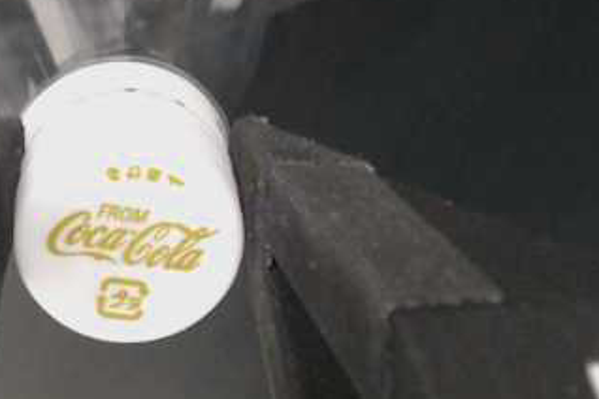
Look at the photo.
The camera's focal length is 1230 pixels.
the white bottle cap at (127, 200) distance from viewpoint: 16 cm
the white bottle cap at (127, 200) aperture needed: 3 cm
